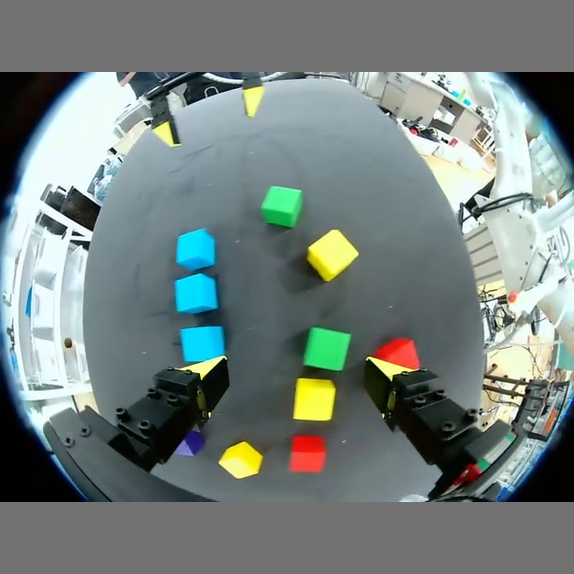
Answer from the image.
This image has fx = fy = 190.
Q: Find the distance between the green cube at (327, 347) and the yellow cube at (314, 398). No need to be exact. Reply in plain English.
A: I get 4 centimetres.
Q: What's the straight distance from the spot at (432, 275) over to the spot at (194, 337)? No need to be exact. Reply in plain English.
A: Roughly 26 centimetres.
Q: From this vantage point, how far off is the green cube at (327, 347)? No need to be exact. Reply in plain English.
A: Depth: 14 centimetres.
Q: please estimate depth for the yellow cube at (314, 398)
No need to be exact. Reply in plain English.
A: 13 centimetres from the camera.
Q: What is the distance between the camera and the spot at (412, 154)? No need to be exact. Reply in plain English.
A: Looks like 21 centimetres.
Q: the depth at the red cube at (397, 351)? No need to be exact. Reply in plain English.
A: 14 centimetres or so.
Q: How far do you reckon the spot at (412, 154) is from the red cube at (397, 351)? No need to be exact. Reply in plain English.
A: Somewhere around 31 centimetres.
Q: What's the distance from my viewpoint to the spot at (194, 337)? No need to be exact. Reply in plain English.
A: Estimated at 14 centimetres.
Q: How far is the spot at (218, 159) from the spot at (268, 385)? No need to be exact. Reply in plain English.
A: My estimate is 31 centimetres.
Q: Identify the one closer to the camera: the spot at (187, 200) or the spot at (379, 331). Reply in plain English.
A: I'd say the spot at (379, 331).
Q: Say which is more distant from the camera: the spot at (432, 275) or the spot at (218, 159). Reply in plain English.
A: The more distant is the spot at (218, 159).
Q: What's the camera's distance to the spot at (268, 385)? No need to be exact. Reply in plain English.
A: Estimated at 16 centimetres.
